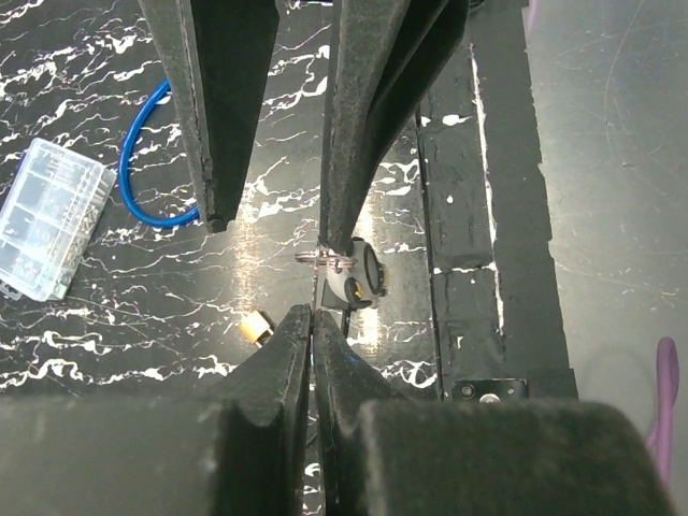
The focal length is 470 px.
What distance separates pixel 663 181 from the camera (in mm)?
453

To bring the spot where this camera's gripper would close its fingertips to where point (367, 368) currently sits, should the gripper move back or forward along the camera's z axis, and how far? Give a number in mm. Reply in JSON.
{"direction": "back", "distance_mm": 53}

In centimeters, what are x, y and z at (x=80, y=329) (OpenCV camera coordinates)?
(-35.8, 9.7, 60.7)

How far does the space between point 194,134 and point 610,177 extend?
0.459m

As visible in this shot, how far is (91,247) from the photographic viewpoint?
62.3 cm

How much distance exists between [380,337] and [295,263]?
0.129 metres

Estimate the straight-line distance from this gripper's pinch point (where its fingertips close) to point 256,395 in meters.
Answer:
0.070

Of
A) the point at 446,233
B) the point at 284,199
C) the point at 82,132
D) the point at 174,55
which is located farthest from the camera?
the point at 82,132

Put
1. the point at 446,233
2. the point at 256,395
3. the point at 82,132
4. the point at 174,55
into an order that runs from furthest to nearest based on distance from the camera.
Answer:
1. the point at 82,132
2. the point at 446,233
3. the point at 174,55
4. the point at 256,395

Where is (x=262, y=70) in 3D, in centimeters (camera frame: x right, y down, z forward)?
(-2.6, -5.9, 14.6)

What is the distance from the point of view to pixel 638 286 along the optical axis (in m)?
0.443

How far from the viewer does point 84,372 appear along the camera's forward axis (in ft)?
1.945

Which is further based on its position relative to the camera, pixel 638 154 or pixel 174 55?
pixel 638 154

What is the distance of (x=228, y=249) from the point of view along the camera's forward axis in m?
0.565

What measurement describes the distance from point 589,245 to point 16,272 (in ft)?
2.298

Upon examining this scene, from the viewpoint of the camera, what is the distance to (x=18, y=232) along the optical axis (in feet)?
2.025

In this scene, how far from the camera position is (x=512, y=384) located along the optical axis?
0.457 meters

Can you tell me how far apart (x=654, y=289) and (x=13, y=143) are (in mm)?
876

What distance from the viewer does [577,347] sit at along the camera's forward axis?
0.447m

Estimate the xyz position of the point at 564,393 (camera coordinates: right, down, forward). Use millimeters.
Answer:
(206, 127, 443)

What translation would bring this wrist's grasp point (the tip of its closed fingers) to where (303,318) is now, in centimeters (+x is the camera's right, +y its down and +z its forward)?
(-0.1, -0.2, -1.6)

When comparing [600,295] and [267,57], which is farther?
[600,295]

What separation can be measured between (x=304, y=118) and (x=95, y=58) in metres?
0.374

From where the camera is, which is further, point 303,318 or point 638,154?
point 638,154

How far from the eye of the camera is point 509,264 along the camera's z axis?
47.6cm

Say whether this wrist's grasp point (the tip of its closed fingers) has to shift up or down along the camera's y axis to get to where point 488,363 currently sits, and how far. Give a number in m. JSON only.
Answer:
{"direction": "down", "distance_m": 0.086}

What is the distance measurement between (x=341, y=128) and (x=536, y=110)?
17.95 inches
